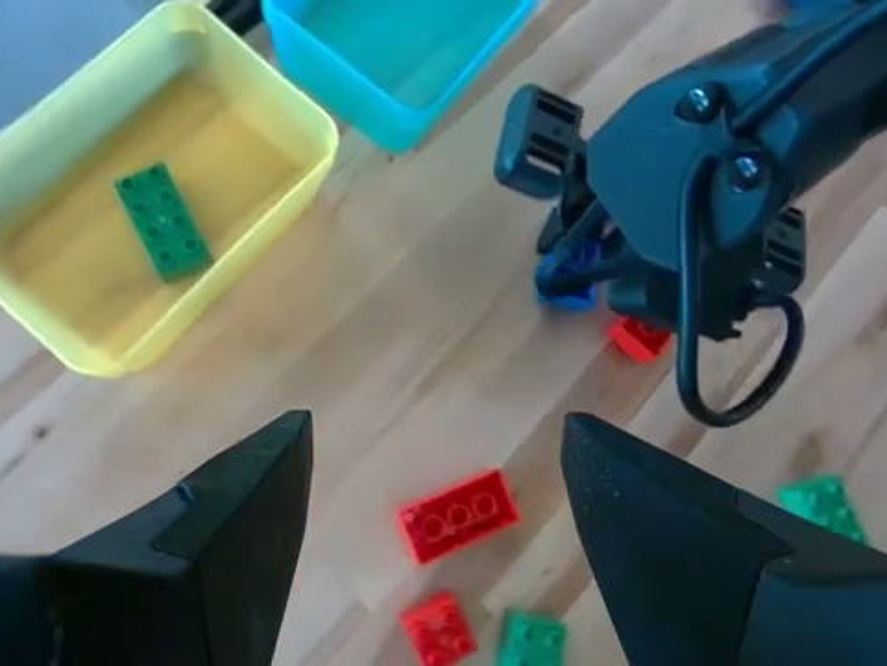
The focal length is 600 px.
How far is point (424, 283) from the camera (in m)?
0.38
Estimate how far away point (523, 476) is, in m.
0.37
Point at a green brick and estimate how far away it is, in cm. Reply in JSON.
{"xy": [531, 631], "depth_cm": 33.7}
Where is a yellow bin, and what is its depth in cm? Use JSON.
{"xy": [178, 100], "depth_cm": 37.7}
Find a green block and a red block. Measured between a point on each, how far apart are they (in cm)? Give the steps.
Green block: at (150, 195), depth ~ 34.7 cm
Red block: at (470, 511), depth ~ 34.3 cm
Offset across the image ~ 26.0 cm
Depth offset = 34.7 - 34.3 = 0.4 cm
Total distance = sqrt(offset across the image**2 + depth offset**2) = sqrt(26.0**2 + 0.4**2) = 26.0 cm
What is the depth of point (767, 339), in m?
0.41
